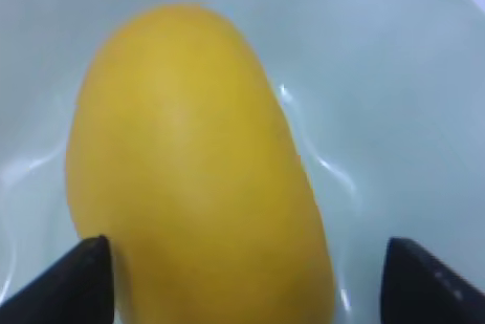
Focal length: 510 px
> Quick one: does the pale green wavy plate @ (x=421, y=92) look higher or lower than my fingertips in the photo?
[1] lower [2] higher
[2]
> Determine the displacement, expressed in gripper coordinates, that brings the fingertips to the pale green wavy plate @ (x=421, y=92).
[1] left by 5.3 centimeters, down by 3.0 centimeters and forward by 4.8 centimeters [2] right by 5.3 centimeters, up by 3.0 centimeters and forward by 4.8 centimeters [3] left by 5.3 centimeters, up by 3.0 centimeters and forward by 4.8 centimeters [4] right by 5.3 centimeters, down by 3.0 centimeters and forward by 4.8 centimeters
[2]
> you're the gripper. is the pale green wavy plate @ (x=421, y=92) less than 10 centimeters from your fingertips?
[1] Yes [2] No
[1]
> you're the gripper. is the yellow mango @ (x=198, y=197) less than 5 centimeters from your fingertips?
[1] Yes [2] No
[1]
